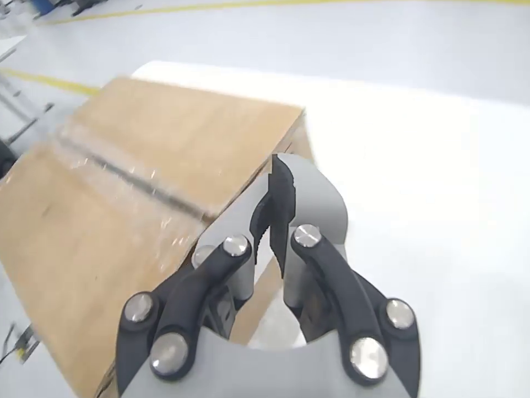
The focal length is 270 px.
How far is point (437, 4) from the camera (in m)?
1.610
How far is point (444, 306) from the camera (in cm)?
24.6
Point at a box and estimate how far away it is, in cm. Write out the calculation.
Location: (104, 208)
Opposite edges: (26, 311), (222, 94)
Apparent size = sqrt((222 - 26)**2 + (311 - 94)**2) = 292 px
Real size ~ 23.4 cm
Distance = focal length * real size / apparent size = 270 * 23.4 / 292 = 21.6 cm
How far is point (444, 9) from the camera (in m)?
1.560
